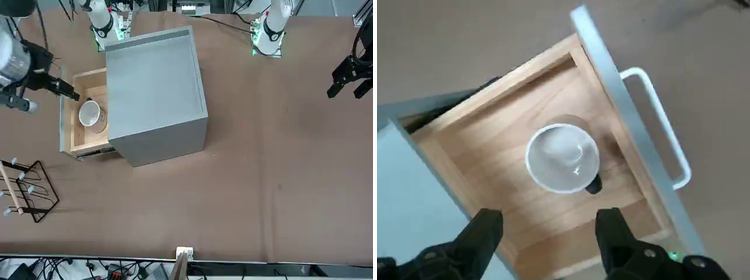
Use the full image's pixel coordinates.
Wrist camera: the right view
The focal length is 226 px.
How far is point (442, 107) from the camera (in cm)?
31.1
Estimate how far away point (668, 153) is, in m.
0.54
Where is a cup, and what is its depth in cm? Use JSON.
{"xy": [561, 157], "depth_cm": 36.9}
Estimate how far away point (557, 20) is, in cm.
47.4
